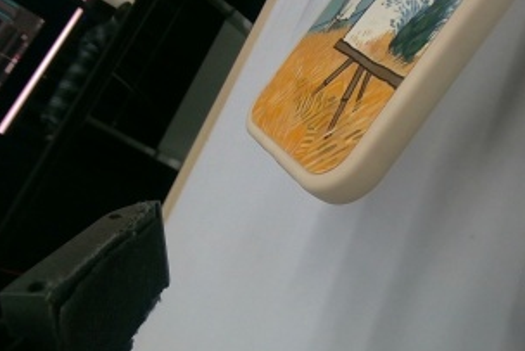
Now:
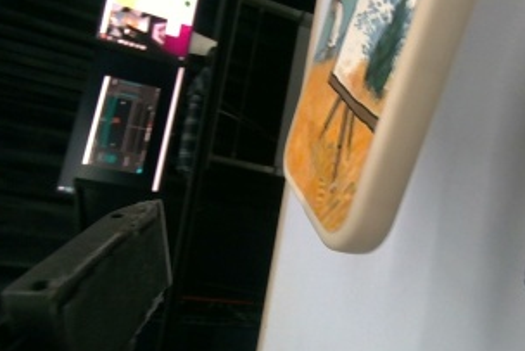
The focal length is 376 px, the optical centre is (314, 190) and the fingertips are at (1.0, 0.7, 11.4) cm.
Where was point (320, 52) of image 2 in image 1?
[323, 23]
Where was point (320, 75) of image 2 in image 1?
[321, 41]
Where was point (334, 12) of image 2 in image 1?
out of view
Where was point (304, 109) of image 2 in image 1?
[290, 69]
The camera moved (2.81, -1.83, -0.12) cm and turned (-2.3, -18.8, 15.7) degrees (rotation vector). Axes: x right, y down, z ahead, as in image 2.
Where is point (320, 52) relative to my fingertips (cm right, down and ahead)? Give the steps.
Match in image 1: (323, 23)
Lens distortion: small
With the camera's turn undone = (323, 23) rotated by (2.3, 18.8, -15.7) degrees = (399, -17)
Parallax in x = 399 − 320 = 79 px
Pixels from centre = 399 − 314 = 85 px
Depth = (focal length × move right − pixels from centre × move ahead) / parallax = (376 × 2.81 − 85 × (-0.12)) / 79 = (1056.56 − (-10.2)) / 79 = 1066.76 / 79 = 13.5 cm
Right of the camera = (x − centre x) × depth / focal length = (320 − 314) × 13.5 / 376 = 0.2 cm
Down from the camera = (y − centre y) × depth / focal length = (52 − 190) × 13.5 / 376 = -5.0 cm
From the fingertips = (right, down, depth) − fingertips = (0.2, -5.0, 13.5) − (1.0, 0.7, 11.4) = (-0.8, -5.7, 2.1) cm
Between the fingers? no
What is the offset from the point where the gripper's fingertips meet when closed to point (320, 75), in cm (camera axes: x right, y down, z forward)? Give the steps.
Match in image 1: (321, 41)
Lens distortion: small
With the camera's turn undone = (321, 41) rotated by (2.3, 18.8, -15.7) degrees = (403, 3)
Parallax in x = 403 − 320 = 83 px
Pixels from centre = 403 − 314 = 89 px
Depth = (focal length × move right − pixels from centre × move ahead) / parallax = (376 × 2.81 − 89 × (-0.12)) / 83 = (1056.56 − (-10.68)) / 83 = 1067.24 / 83 = 12.9 cm
Right of the camera = (x − centre x) × depth / focal length = (320 − 314) × 12.9 / 376 = 0.2 cm
Down from the camera = (y − centre y) × depth / focal length = (75 − 190) × 12.9 / 376 = -3.9 cm
From the fingertips = (right, down, depth) − fingertips = (0.2, -3.9, 12.9) − (1.0, 0.7, 11.4) = (-0.8, -4.6, 1.5) cm
Between the fingers? no
